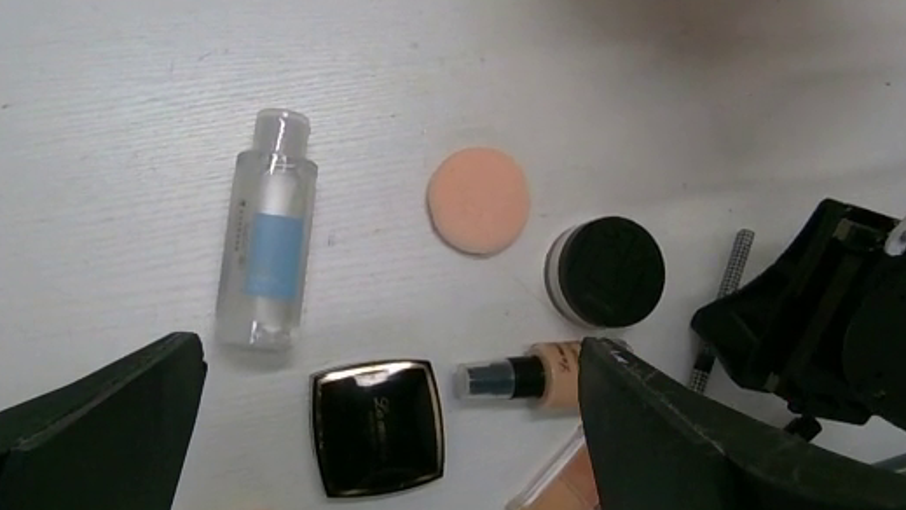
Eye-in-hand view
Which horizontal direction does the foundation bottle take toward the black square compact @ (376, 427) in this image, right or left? left
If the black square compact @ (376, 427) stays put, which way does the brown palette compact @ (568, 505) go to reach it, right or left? left
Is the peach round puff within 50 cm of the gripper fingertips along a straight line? yep
